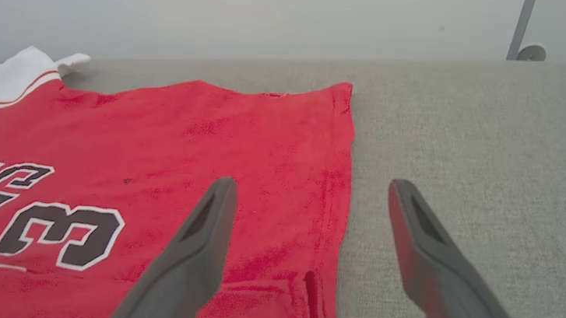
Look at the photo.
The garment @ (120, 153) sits 31 centimeters from the camera.
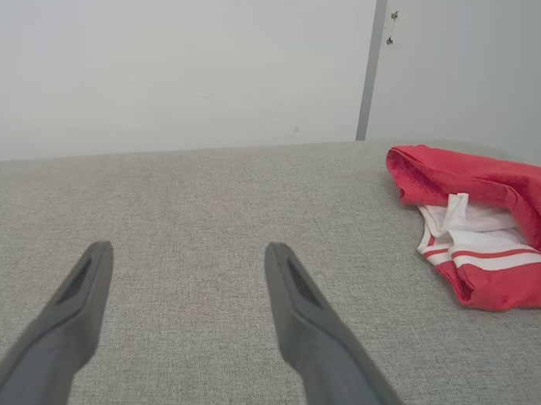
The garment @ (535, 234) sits 30 centimeters from the camera.
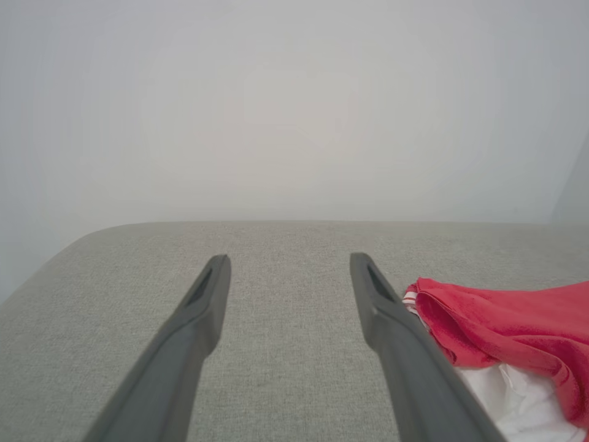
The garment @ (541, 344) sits 21 centimeters from the camera.
